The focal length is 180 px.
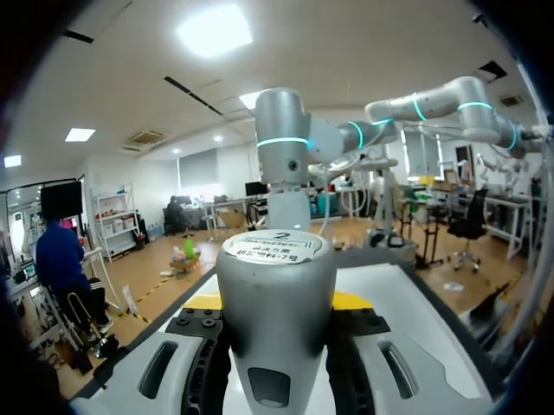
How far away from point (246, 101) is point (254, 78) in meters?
0.69

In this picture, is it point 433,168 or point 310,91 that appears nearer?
point 310,91

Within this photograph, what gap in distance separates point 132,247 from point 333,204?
471.0 cm

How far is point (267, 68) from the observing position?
1.87m

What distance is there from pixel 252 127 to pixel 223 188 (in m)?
1.98

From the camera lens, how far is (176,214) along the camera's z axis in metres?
4.84

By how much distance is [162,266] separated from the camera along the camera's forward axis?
2.52 metres

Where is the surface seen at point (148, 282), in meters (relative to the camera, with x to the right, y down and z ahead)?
(-1.883, 0.965, 1.959)

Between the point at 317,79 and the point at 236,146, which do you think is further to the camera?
the point at 236,146

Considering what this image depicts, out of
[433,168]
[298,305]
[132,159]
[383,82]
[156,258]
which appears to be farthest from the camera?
[132,159]

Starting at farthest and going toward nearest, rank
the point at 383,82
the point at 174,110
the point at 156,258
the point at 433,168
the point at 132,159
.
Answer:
the point at 132,159, the point at 433,168, the point at 156,258, the point at 174,110, the point at 383,82

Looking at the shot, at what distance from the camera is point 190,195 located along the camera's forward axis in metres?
5.07

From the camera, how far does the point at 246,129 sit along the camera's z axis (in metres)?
4.05

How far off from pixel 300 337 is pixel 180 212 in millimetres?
5654

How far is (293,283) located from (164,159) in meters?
6.14

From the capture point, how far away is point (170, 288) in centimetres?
185.8

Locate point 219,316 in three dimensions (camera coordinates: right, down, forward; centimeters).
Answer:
(-3.1, 5.1, 7.9)

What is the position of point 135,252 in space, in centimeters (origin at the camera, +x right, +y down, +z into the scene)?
(-351.2, 91.1, 330.8)

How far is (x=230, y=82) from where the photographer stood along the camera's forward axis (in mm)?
2060

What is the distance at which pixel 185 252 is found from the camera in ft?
7.86

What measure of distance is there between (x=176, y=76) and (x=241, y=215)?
8.807ft

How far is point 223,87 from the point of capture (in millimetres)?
2158

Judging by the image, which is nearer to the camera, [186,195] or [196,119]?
[196,119]
